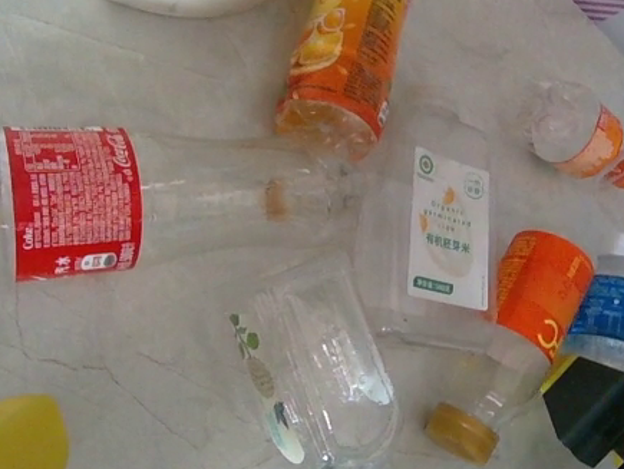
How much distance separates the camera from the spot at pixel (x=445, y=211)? 32.2 cm
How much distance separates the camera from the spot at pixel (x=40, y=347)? 25.6 cm
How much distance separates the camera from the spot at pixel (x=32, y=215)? 20.7 cm
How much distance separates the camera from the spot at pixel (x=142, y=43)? 30.1 cm
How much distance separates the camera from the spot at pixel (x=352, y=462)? 27.3 cm
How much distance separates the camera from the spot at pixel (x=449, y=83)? 41.3 cm
